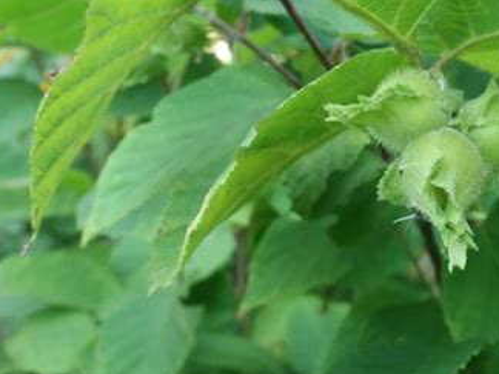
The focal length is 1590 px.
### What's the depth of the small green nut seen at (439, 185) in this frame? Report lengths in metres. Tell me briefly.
0.339 meters, roughly.

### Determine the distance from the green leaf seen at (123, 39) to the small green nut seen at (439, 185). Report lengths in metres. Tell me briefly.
Close to 0.081 meters.

